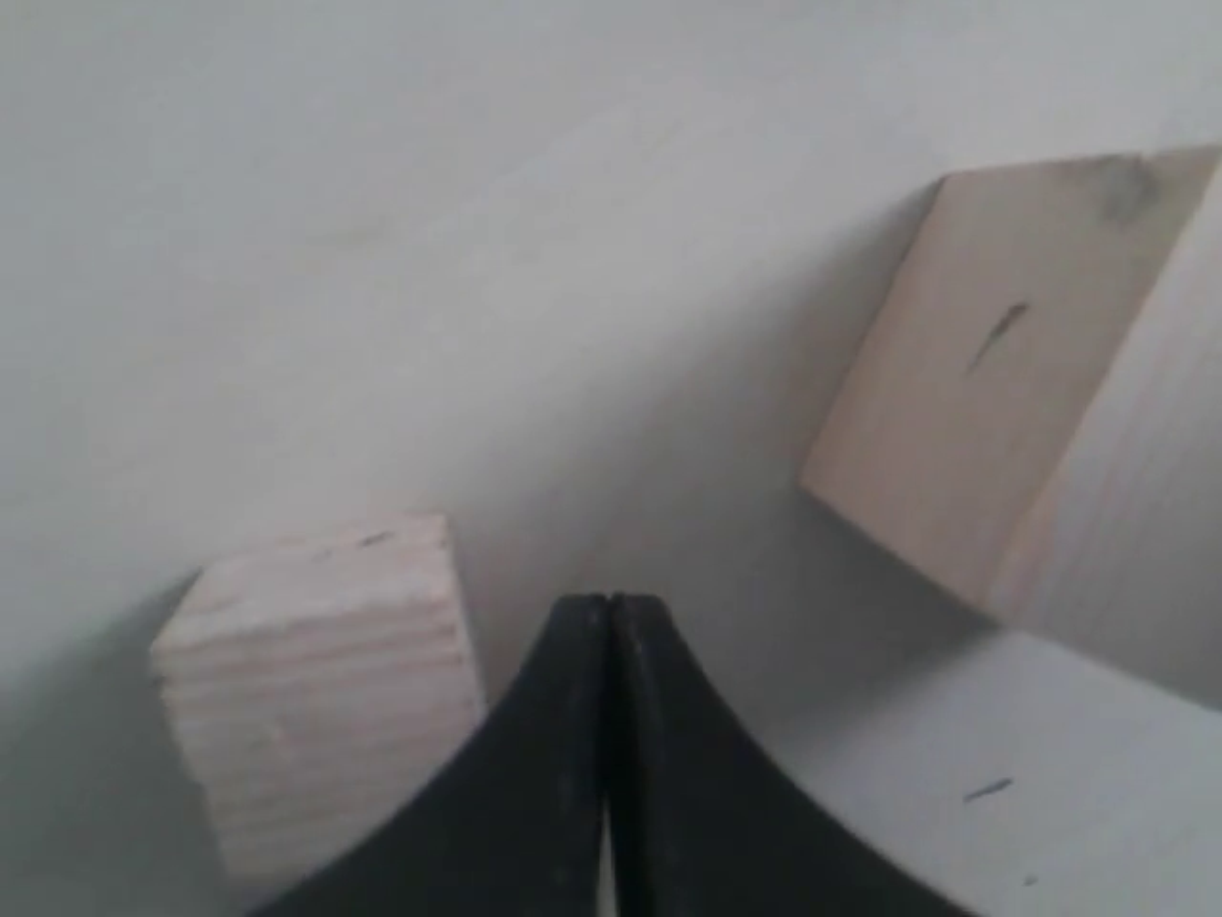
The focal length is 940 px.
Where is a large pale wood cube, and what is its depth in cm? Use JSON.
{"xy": [316, 669], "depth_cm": 16.3}
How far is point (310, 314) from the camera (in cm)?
19.8
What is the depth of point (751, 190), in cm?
20.9
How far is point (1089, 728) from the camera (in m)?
0.252
